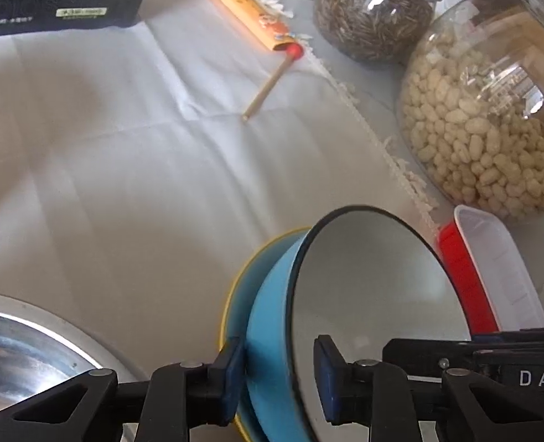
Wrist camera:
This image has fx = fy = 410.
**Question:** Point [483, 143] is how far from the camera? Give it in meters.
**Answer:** 0.365 meters

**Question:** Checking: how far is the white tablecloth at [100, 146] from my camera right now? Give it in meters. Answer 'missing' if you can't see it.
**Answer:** 0.273 meters

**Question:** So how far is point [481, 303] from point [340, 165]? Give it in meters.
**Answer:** 0.178 meters

